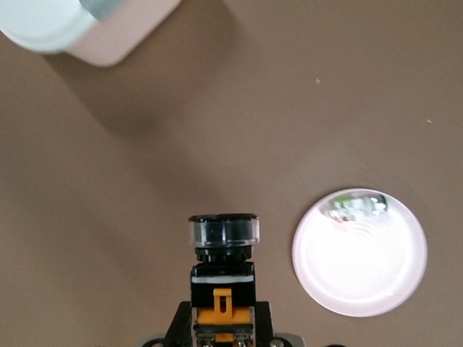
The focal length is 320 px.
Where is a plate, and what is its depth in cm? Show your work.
Pixel: (361, 266)
Opposite edges: (293, 252), (426, 252)
Size in the image = 426 - 293 = 133 px
Physical size ≈ 18.8 cm
Depth = focal length · physical size / size in the image = 320 · 18.8 / 133 = 45.2 cm
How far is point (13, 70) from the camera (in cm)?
49.9
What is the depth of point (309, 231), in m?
0.470
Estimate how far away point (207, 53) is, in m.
0.474
